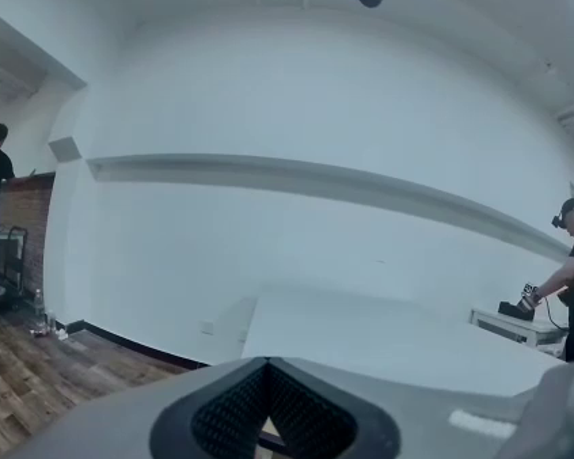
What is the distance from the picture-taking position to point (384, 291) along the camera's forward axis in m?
1.168

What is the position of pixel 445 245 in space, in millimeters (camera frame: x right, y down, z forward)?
(1049, 78, 1191)

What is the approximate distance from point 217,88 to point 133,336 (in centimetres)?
188.4

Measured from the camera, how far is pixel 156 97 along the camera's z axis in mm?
1193

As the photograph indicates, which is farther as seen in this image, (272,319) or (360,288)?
(360,288)

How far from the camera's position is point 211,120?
45.41 inches

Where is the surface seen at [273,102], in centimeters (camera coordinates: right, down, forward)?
(-6.8, -77.1, 115.4)

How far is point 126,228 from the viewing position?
1.254 meters

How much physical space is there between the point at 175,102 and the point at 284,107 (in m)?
0.744

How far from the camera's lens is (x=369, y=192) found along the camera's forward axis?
1.233 m

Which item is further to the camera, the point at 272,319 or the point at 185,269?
the point at 185,269

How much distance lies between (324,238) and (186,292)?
0.950 metres

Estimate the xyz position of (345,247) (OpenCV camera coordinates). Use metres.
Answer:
(0.348, 0.105, 1.201)

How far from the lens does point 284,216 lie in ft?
4.029

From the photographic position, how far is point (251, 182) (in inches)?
49.48

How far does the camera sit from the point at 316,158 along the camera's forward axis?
1110 mm

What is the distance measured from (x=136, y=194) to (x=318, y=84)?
1.448 metres

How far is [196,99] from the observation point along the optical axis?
117.5 cm

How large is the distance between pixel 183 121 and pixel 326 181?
0.982m

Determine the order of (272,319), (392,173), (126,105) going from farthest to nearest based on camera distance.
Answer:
(126,105)
(392,173)
(272,319)

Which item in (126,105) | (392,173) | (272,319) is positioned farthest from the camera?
(126,105)

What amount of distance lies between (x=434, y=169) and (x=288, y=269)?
106.9cm
